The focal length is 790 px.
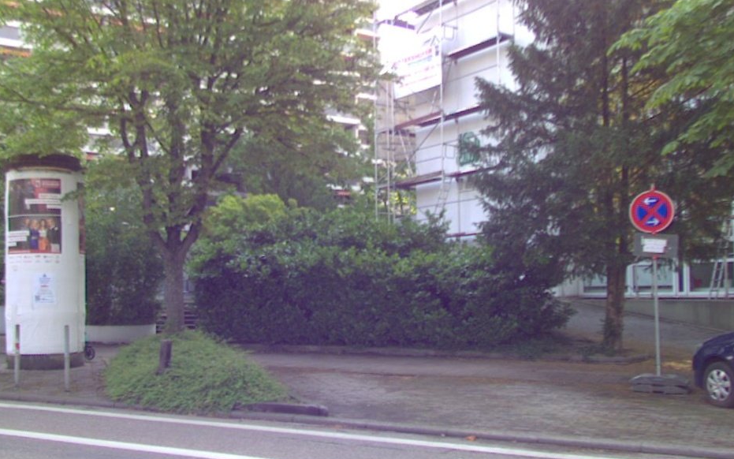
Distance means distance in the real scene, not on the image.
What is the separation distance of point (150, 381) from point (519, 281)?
310 inches

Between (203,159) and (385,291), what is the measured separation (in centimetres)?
487

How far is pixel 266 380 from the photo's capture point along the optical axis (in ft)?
32.6

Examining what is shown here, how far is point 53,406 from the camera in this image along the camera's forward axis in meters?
10.1

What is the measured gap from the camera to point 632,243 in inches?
574

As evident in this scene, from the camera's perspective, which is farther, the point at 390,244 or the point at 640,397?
the point at 390,244

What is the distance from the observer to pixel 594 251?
15678mm

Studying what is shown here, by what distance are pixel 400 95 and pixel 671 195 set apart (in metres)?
4.92

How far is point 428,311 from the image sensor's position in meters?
16.5

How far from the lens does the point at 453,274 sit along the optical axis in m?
16.5

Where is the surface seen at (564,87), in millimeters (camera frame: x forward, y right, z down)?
(15055, 3632, -2533)

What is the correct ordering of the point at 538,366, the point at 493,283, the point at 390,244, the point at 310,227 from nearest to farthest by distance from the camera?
the point at 538,366
the point at 493,283
the point at 390,244
the point at 310,227

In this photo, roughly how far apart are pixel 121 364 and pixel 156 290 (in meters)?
6.50

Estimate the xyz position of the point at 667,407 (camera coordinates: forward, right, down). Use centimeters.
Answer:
(953, 353, 205)

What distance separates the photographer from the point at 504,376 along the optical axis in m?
12.4

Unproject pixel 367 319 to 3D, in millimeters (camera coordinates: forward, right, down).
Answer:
(17169, -15, 1905)

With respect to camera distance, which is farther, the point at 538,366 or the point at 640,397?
the point at 538,366

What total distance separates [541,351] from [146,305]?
1087 centimetres

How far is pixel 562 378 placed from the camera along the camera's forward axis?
12.2m

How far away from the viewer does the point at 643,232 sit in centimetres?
1427

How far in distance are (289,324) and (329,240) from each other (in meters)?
2.16

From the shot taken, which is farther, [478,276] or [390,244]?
[390,244]

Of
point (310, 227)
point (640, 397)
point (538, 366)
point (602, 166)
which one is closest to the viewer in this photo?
point (640, 397)
